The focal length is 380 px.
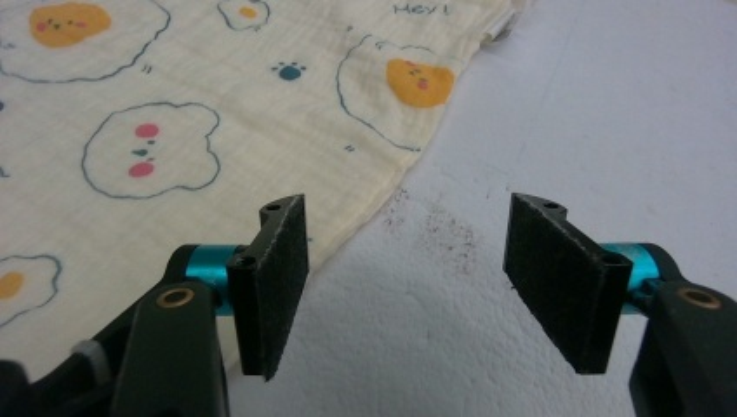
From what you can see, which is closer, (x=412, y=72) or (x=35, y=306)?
(x=35, y=306)

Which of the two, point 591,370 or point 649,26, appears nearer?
point 591,370

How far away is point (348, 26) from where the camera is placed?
0.680ft

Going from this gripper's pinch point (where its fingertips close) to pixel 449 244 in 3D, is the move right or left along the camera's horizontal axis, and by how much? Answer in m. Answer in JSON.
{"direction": "right", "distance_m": 0.021}

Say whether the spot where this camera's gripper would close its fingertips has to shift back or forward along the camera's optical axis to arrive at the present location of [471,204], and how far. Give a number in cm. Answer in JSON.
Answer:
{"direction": "forward", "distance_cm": 3.7}

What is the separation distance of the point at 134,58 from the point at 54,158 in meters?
0.064

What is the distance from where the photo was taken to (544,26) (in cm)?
22.7

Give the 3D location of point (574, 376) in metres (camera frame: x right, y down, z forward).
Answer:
(0.064, 0.052, 0.116)

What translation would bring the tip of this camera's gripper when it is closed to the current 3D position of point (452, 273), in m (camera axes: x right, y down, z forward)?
(0.021, 0.016, 0.019)

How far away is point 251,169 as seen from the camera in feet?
0.486

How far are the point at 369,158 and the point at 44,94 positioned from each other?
0.461ft

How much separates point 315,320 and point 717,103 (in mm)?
238

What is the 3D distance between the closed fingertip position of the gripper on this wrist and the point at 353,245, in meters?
0.027

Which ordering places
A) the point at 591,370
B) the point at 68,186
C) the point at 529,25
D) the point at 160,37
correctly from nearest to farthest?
the point at 591,370, the point at 68,186, the point at 160,37, the point at 529,25

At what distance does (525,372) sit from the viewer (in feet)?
0.379

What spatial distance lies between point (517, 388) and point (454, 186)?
75 mm

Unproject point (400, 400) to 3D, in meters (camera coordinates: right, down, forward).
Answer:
(0.009, 0.055, 0.108)

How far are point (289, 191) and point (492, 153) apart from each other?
0.089 m

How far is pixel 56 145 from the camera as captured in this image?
145 millimetres

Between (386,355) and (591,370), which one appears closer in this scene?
(591,370)

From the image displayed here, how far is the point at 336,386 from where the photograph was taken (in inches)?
4.27

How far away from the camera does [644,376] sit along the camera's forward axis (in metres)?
0.065

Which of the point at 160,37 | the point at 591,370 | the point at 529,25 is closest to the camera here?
the point at 591,370

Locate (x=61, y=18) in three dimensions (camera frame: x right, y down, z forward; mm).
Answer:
(-153, -95, 188)

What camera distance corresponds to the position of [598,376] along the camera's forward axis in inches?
4.61

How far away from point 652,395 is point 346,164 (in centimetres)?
11.8

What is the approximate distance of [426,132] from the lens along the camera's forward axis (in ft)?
0.552
